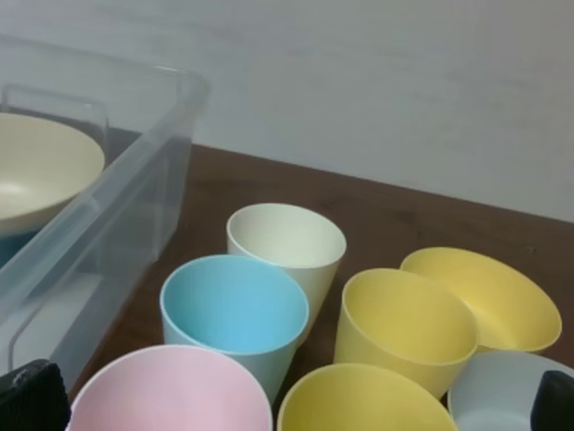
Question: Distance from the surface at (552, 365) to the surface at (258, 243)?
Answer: 20.6 cm

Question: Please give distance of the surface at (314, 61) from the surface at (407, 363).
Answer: 40.8 cm

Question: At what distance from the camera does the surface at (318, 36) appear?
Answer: 54.5 cm

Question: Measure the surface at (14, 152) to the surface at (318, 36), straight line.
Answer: 33.0 cm

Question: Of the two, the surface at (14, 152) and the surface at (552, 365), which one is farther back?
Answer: The surface at (14, 152)

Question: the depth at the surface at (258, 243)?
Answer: 34.4 cm

